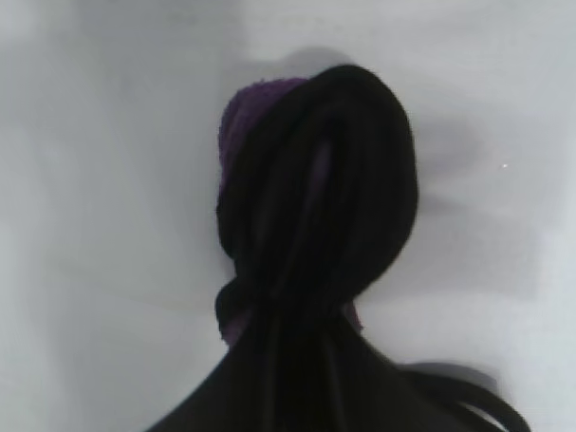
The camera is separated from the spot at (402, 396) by 0.073 m.
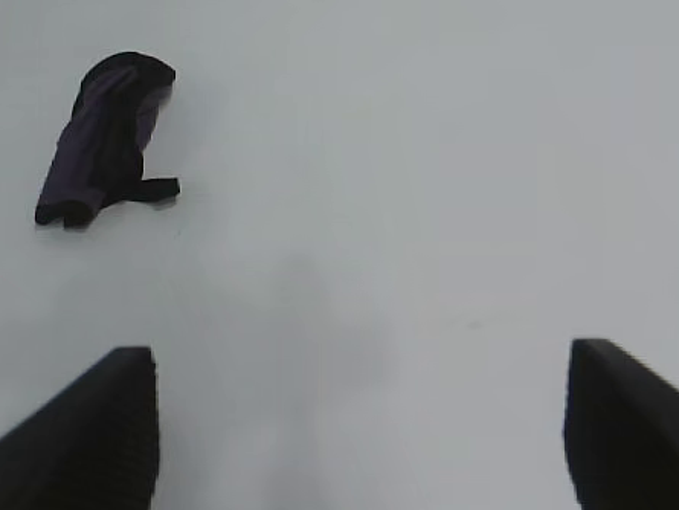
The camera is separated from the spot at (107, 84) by 0.462 m.
